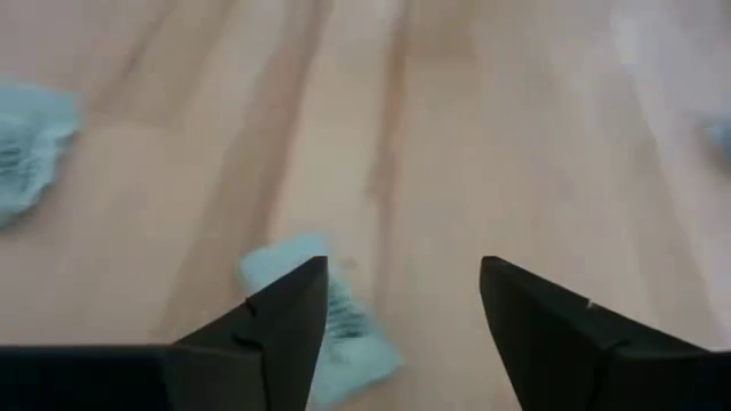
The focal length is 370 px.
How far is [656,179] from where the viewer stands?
0.239m

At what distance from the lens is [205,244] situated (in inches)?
5.40

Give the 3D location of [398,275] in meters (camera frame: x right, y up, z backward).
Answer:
(0.013, -0.029, -0.154)

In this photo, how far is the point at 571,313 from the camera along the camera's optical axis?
69 millimetres

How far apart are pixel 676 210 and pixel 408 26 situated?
206 millimetres

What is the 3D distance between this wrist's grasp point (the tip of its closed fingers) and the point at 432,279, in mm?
54

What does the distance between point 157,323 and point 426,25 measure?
0.747 feet

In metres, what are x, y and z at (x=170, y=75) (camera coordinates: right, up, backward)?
(-0.089, 0.060, -0.167)

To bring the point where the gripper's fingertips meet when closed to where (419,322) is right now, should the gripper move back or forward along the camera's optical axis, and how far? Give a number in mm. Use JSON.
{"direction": "forward", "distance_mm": 39}

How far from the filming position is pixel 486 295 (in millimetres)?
103

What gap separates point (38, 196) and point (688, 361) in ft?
0.574

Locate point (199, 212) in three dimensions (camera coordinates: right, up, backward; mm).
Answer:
(-65, -2, -142)

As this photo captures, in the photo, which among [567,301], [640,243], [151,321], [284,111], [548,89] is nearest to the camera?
[567,301]

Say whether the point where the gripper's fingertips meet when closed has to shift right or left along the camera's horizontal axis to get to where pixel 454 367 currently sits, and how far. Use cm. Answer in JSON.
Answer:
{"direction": "right", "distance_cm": 2.3}

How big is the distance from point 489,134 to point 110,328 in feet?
0.646

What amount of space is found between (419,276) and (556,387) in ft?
0.288

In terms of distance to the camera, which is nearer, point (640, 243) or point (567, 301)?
point (567, 301)

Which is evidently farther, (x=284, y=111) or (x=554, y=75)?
(x=554, y=75)

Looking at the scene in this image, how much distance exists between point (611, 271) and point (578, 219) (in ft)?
0.101

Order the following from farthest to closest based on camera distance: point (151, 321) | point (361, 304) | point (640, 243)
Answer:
point (640, 243) → point (361, 304) → point (151, 321)

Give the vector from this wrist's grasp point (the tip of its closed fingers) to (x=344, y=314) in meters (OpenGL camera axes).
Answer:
(-0.019, -0.022, -0.031)

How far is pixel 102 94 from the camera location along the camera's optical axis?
15.3cm

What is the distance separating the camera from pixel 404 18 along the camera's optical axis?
0.788 feet

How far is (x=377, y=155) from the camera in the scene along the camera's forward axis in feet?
0.592

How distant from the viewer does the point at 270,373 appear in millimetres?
62

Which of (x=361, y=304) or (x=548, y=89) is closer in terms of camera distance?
(x=361, y=304)

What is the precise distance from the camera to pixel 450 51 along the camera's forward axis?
23.7 centimetres
